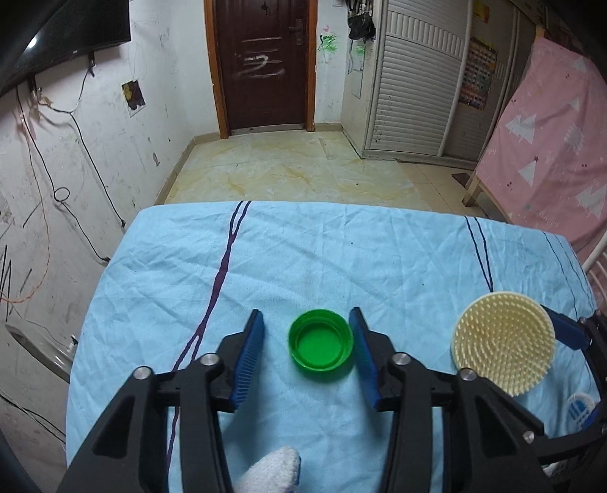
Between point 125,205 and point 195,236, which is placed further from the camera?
point 125,205

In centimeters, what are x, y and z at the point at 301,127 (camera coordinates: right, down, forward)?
(-3.4, -128.5, 202.2)

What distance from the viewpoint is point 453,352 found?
0.358 ft

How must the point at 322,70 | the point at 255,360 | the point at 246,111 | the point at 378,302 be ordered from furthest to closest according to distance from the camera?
1. the point at 246,111
2. the point at 322,70
3. the point at 378,302
4. the point at 255,360

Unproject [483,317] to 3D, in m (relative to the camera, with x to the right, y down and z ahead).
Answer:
(0.102, 0.033, 0.100)

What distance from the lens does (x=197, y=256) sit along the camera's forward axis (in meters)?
0.153

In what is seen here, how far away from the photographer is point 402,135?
153.3 cm

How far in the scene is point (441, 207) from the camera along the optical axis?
138.4cm

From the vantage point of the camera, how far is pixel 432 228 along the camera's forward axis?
17.5 cm

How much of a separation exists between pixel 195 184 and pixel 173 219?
1.554 metres

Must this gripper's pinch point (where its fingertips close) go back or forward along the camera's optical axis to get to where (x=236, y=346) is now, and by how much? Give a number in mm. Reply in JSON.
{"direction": "back", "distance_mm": 43}

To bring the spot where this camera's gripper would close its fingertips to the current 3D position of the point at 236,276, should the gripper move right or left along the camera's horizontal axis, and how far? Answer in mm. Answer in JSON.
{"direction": "left", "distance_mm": 43}

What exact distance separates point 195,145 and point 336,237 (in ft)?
7.577

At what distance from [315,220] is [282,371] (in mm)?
111

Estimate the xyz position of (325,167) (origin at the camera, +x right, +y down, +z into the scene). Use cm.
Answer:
(15.0, -65.7, 159.4)

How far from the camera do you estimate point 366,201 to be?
1.370m

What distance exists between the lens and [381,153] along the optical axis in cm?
166.3

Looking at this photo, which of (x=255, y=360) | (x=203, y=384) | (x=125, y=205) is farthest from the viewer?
(x=125, y=205)

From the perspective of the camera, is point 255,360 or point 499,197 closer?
point 255,360

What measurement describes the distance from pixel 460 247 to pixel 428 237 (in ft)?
0.107

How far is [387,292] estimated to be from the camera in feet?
0.460

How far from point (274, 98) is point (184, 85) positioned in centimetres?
84.6

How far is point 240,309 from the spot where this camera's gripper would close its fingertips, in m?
0.038

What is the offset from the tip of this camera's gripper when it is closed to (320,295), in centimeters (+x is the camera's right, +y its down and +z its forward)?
(1.0, -1.3, 0.8)

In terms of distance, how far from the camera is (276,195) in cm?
139.2

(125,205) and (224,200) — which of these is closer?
(125,205)

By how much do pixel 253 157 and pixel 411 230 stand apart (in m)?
1.781
